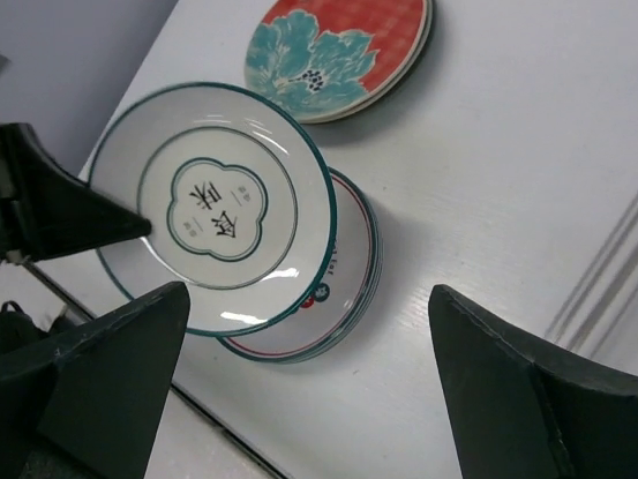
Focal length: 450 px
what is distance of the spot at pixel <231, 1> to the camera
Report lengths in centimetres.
66.5 cm
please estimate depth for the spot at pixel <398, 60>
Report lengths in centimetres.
43.5 cm
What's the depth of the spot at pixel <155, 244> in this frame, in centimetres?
37.1 cm
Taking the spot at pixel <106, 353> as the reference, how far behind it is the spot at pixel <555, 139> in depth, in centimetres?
29.0 cm
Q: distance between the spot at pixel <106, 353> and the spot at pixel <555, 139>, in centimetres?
39.9 cm
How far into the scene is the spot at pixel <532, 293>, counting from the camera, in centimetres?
35.8 cm
